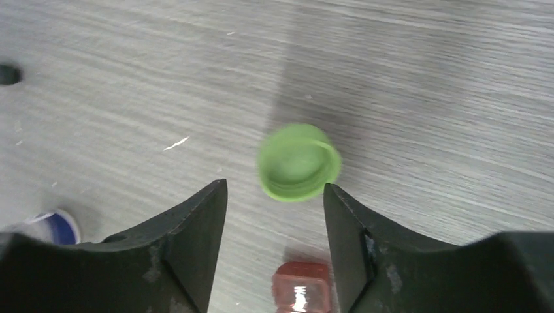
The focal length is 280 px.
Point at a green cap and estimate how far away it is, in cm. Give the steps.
Position in the image: (298, 156)
Edge pixels: (261, 184), (330, 143)
Apparent size = √((330 − 261)² + (184 − 143)²) = 80 px
Actual size ≈ 4.8 cm
Depth = focal length × actual size ÷ apparent size = 280 × 4.8 ÷ 80 = 16.8 cm
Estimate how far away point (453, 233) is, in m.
0.178
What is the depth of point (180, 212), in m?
0.101
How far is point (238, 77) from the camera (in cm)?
19.8
